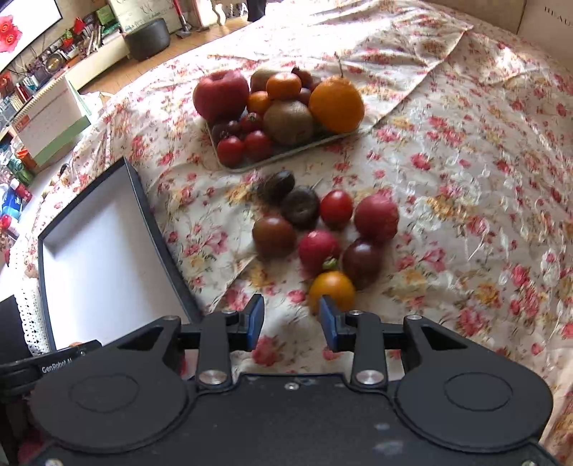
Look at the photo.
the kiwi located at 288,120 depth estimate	10.6 in
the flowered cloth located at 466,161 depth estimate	10.0 in
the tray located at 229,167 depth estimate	11.4 in
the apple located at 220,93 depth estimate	10.8 in
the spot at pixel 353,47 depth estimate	14.8 in
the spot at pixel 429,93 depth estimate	12.7 in
